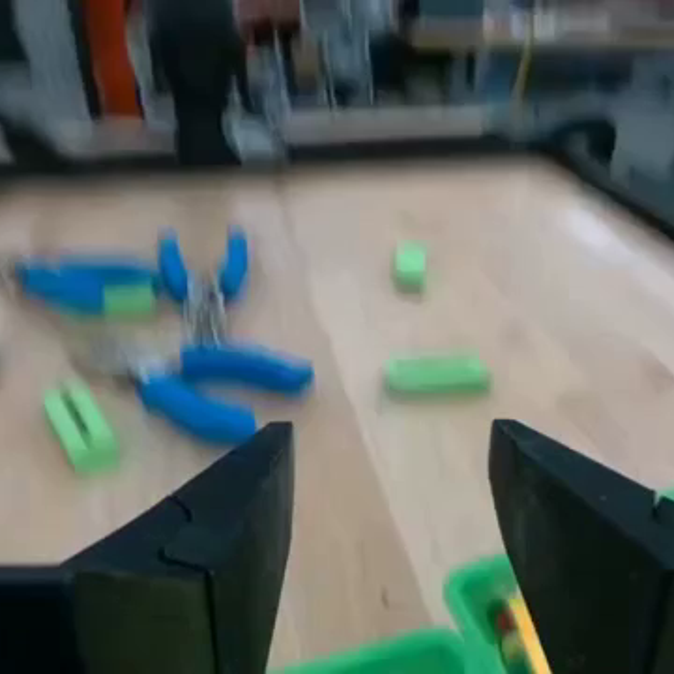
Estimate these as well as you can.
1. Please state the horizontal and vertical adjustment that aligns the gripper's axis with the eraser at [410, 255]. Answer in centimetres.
right by 4.6 cm, down by 4.1 cm
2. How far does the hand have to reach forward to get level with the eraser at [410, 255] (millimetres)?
344 mm
